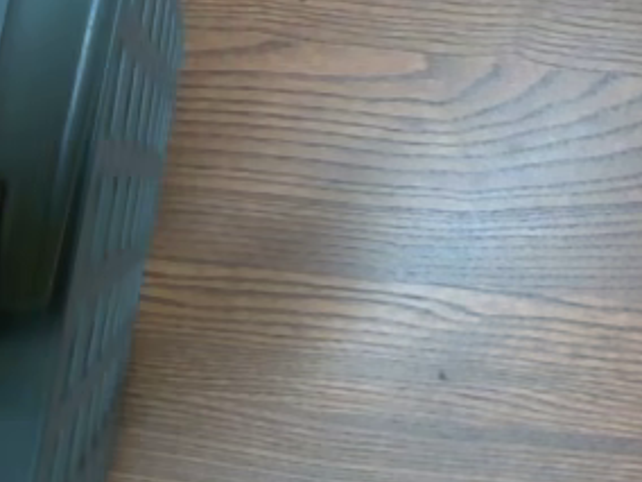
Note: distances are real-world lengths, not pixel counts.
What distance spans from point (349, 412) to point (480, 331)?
0.271ft

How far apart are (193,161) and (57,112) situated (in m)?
0.243

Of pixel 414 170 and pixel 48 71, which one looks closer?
pixel 48 71

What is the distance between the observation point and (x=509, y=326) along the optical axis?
39.8 centimetres

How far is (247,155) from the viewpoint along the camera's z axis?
39.2cm

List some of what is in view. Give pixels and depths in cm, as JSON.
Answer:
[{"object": "grey basket", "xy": [71, 118], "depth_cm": 15.1}]

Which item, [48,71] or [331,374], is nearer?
[48,71]

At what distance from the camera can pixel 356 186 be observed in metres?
0.394

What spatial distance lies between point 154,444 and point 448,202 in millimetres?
203

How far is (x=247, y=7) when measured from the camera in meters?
0.389

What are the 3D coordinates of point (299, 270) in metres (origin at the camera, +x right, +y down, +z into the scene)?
(-0.011, 0.015, 0.395)

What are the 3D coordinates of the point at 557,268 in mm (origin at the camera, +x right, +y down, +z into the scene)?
(128, 14, 397)

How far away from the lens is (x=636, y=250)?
39.7 centimetres

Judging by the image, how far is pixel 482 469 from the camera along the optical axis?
402 millimetres

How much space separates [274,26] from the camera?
389 mm

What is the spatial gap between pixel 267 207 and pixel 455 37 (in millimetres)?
137

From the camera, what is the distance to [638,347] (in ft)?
1.310
